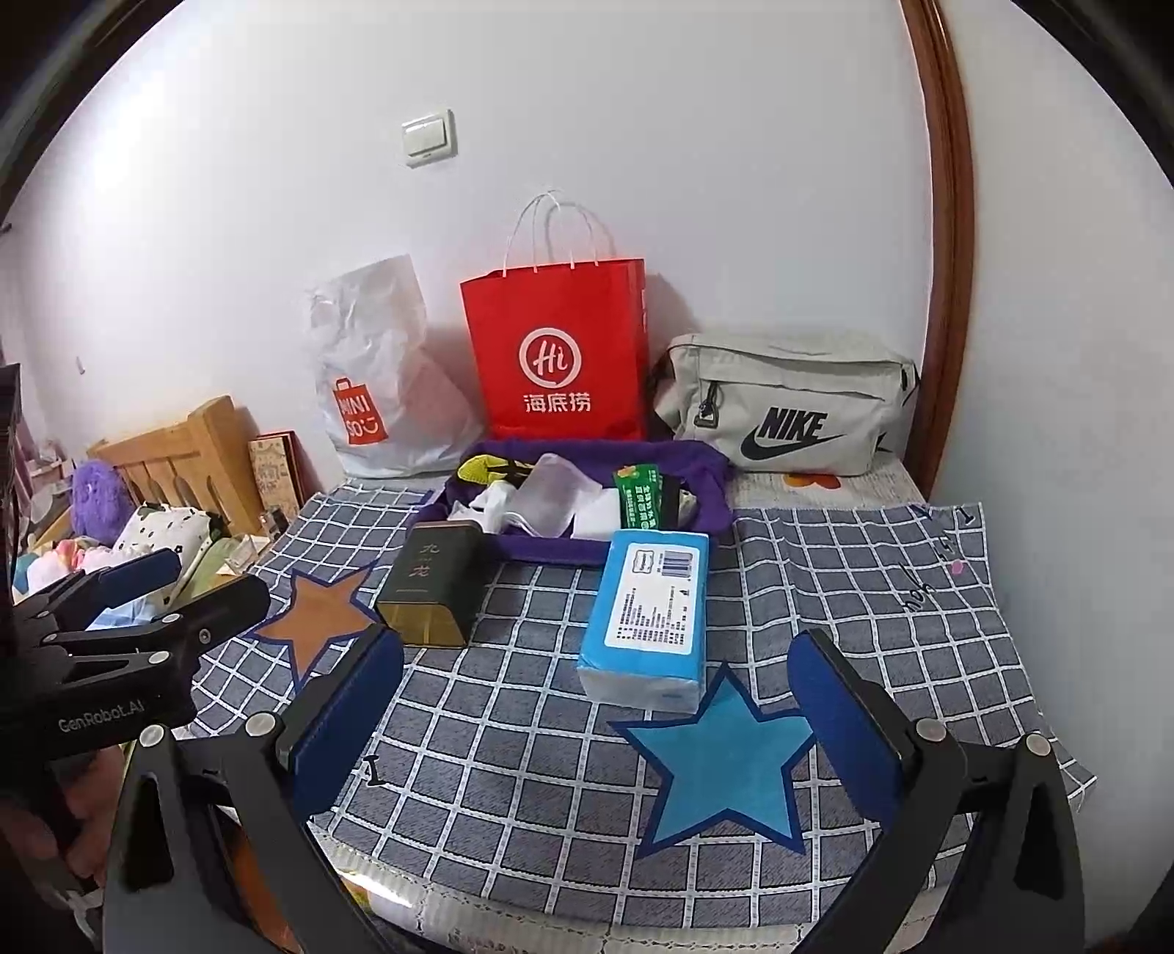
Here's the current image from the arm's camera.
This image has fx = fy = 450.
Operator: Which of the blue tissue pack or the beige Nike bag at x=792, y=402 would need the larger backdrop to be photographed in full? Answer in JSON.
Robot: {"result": "the beige Nike bag"}
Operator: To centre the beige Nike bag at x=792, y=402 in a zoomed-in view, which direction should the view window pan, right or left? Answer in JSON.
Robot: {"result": "right"}
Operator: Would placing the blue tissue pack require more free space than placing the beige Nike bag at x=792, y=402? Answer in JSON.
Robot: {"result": "no"}
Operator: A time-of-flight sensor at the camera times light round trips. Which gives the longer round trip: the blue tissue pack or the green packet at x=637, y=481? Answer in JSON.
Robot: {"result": "the green packet"}
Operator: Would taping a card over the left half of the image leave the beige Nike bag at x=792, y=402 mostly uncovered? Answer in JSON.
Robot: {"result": "yes"}
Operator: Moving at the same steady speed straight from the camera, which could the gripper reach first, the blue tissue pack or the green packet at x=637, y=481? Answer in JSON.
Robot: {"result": "the blue tissue pack"}
